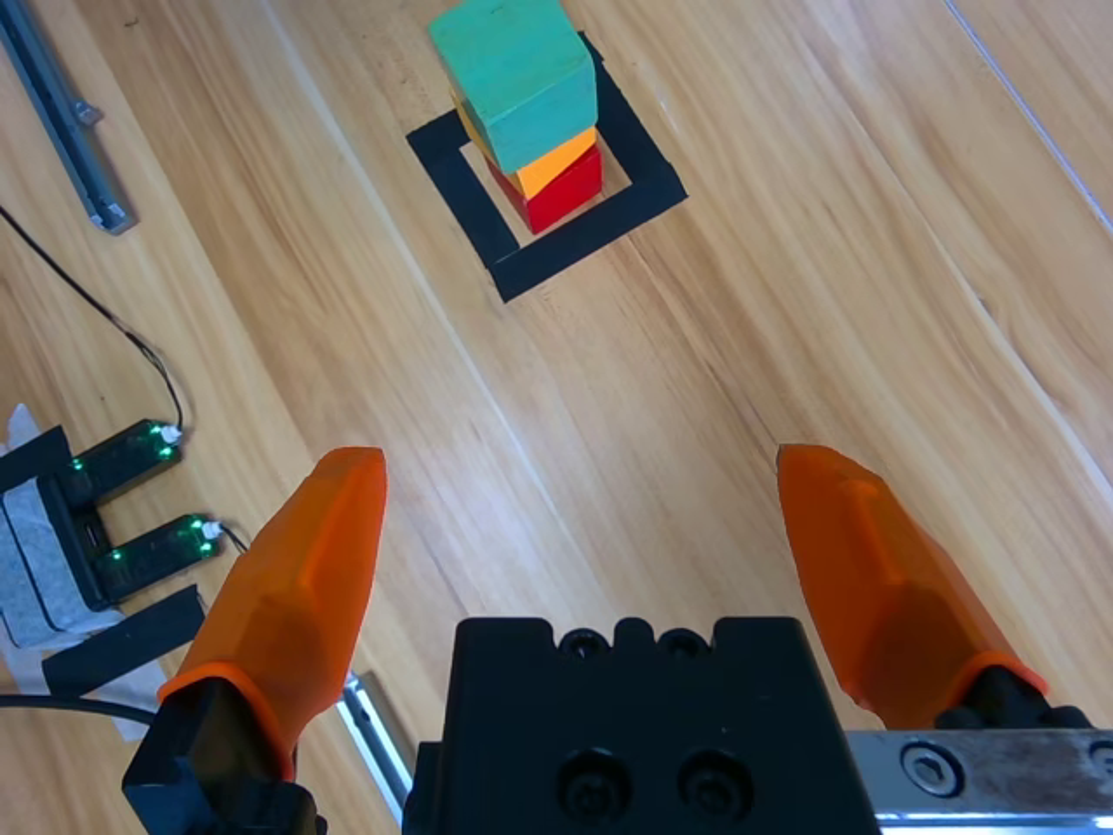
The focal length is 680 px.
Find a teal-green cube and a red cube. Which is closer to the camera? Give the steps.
Teal-green cube: pixel (515, 60), depth ≈ 21.4 cm
Red cube: pixel (581, 181), depth ≈ 30.8 cm
Compare the depths: 21.4 < 30.8
Closer to the camera: teal-green cube
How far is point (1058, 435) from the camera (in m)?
0.302
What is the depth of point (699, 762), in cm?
6.8
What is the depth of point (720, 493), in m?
0.314
